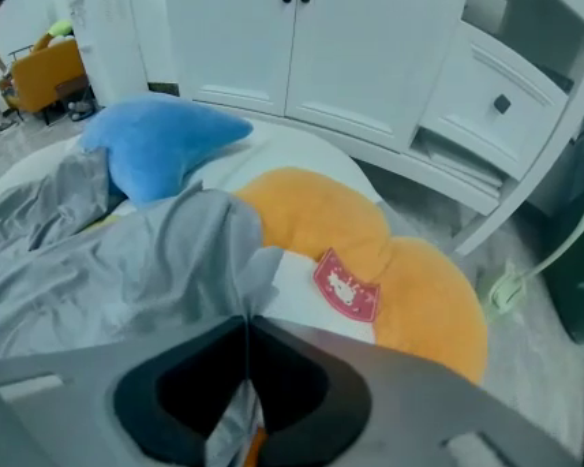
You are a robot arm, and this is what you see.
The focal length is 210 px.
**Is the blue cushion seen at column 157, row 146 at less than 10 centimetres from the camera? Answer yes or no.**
no

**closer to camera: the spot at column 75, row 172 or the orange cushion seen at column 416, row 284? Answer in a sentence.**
Of the two, the spot at column 75, row 172 and the orange cushion seen at column 416, row 284, the one nearest the camera is the orange cushion seen at column 416, row 284.

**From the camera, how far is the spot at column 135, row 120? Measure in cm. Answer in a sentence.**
Seen from the camera, the spot at column 135, row 120 lies at a depth of 20.6 centimetres.

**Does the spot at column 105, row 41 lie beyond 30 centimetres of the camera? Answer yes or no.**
yes

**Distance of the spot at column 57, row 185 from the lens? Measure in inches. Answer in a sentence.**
In this image, the depth of the spot at column 57, row 185 is roughly 7.1 inches.

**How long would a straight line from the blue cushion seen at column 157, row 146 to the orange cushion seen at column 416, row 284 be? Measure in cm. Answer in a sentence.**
In the real scene, the blue cushion seen at column 157, row 146 and the orange cushion seen at column 416, row 284 are separated by 31.5 centimetres, point to point.

